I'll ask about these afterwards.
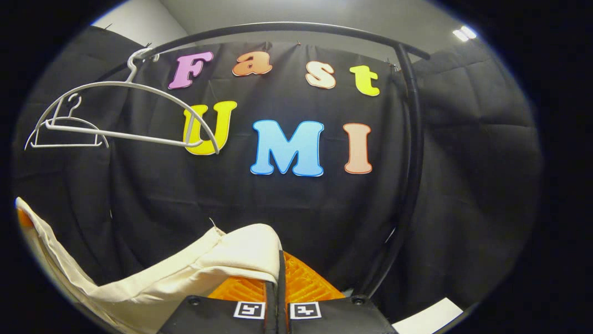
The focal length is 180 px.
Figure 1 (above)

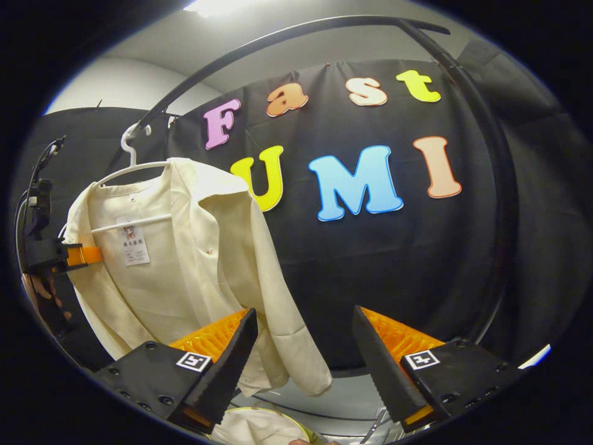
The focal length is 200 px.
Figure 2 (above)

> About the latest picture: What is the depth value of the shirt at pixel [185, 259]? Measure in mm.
282 mm
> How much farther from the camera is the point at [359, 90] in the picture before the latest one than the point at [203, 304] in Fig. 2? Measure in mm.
685 mm
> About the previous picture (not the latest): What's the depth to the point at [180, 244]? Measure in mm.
764 mm
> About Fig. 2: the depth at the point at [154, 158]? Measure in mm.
1042 mm
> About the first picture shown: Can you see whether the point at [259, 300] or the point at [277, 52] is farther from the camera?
the point at [277, 52]
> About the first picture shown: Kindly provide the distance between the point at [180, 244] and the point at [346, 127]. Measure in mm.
1230 mm
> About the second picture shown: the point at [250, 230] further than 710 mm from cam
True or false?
false
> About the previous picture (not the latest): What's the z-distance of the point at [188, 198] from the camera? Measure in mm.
805 mm
